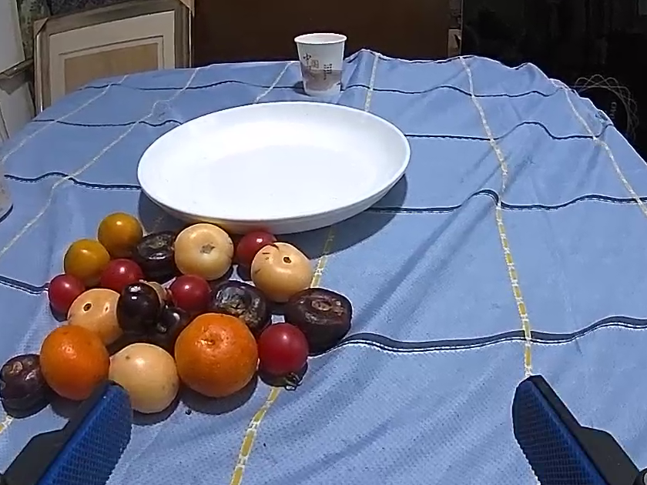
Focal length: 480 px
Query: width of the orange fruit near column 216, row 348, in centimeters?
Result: 4.6 cm
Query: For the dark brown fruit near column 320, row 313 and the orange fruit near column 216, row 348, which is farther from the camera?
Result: the dark brown fruit
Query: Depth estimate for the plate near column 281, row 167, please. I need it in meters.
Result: 0.470 m
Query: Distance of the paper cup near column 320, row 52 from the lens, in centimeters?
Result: 61.8 cm
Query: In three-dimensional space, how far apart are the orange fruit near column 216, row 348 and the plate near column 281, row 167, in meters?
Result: 0.263 m
